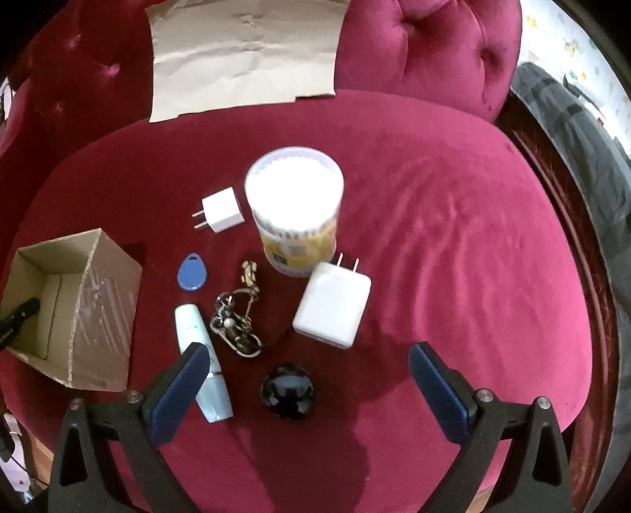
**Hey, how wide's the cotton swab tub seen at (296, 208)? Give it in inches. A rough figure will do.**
2 in

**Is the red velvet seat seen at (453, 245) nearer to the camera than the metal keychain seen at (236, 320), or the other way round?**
the metal keychain

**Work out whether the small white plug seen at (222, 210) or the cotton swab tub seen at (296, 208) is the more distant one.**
the small white plug

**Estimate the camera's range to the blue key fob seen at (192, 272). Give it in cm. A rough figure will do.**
19 cm

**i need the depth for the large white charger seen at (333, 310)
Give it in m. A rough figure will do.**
0.16 m

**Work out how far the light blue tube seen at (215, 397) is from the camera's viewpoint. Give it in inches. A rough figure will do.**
5 in

